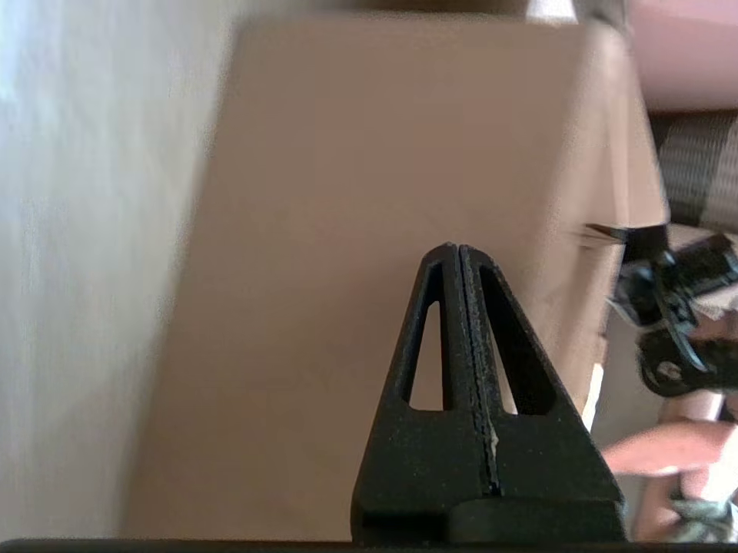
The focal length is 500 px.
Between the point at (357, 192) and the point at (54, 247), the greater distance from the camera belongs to the point at (357, 192).
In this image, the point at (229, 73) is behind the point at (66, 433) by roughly 26 millimetres.
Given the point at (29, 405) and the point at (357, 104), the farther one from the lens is the point at (357, 104).
